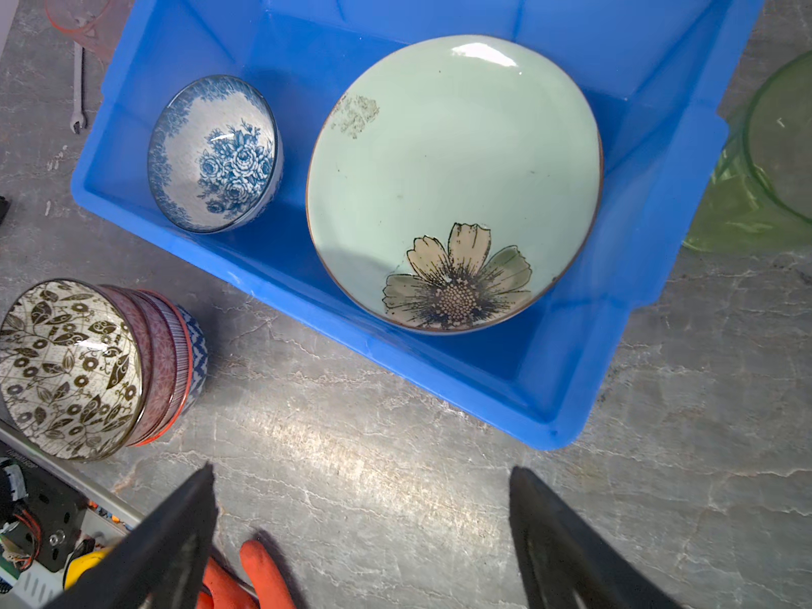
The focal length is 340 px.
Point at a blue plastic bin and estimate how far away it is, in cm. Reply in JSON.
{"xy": [238, 275], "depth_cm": 21.1}
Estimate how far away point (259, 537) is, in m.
0.30
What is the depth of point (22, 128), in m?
0.42
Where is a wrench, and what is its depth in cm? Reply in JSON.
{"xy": [78, 90], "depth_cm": 39.8}
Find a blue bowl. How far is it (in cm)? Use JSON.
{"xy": [215, 153], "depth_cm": 30.9}
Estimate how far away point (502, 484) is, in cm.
25.3
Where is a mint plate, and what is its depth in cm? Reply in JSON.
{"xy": [448, 158], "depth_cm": 25.1}
